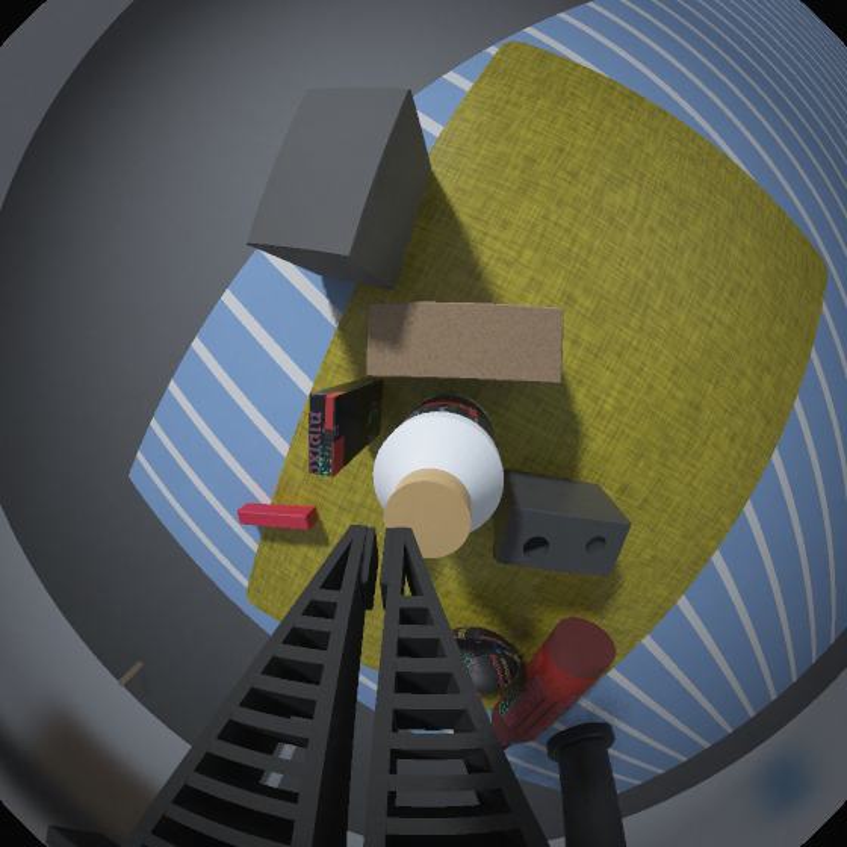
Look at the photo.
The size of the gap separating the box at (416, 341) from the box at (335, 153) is 16 mm.
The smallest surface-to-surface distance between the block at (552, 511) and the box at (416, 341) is 64 mm.
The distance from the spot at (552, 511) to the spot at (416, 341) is 113 mm.
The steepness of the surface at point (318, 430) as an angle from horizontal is 0°.
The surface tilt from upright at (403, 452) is 33°.
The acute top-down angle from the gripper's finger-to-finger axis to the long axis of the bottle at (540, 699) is 75°.
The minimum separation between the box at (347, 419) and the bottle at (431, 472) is 18 mm.
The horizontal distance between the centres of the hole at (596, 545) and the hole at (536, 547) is 36 mm.
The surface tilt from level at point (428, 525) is 0°.
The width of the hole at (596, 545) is 12 mm.
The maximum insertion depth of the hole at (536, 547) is 11 mm.
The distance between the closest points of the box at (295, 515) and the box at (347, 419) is 74 mm.
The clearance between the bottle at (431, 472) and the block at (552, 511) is 14 mm.
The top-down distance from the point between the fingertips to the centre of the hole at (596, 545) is 111 mm.
